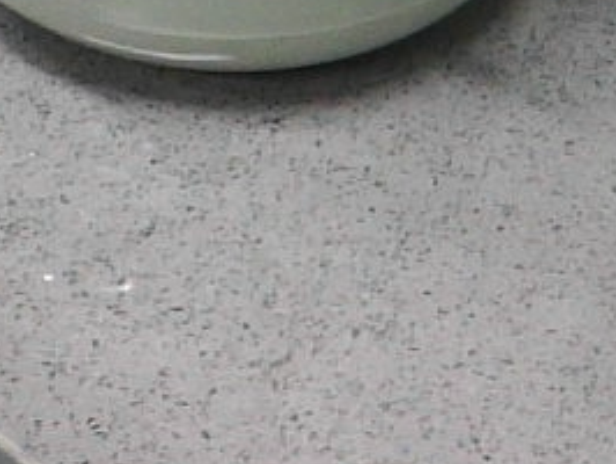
Depth of pixel (587, 441) from the viewer? about 32.9 cm
Let me know the depth of pixel (380, 5). about 38.0 cm
From this vantage point, how far off is pixel (8, 298)? about 35.0 cm
Give me the depth of pixel (130, 33). about 37.6 cm
